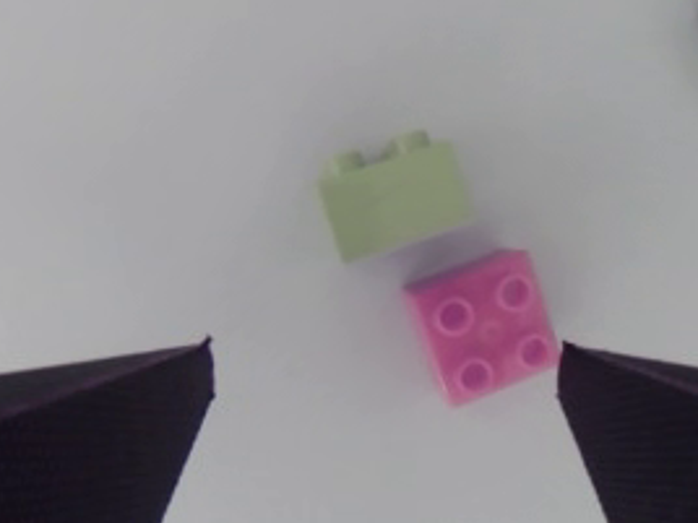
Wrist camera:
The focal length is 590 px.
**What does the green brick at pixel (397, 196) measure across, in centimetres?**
1.9 centimetres

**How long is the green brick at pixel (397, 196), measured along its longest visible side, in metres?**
0.031 metres

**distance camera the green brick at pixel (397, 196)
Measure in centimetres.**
12.9 centimetres

